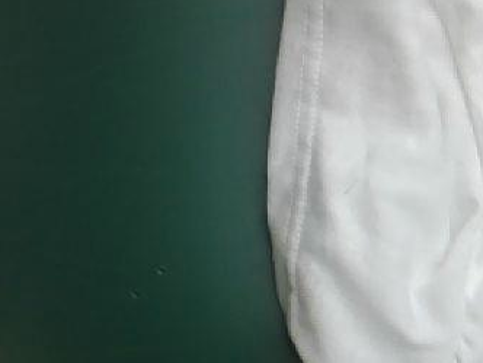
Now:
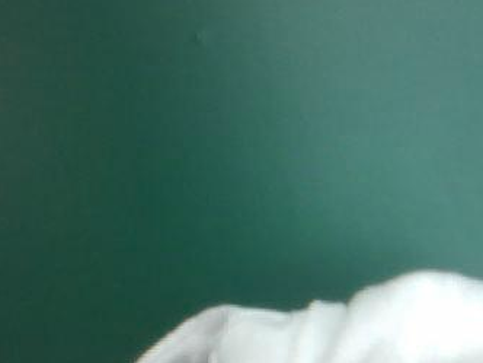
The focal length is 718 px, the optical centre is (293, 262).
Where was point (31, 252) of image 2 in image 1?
out of view
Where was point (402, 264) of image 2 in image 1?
out of view
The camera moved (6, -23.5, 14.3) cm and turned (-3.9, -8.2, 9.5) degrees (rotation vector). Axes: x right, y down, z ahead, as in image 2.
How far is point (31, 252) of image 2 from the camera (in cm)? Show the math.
In image 1: out of view, so can't triangulate
Depth by eye ~ 15.0 cm
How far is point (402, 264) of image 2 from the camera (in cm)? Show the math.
In image 1: out of view, so can't triangulate
Depth by eye ~ 14.2 cm
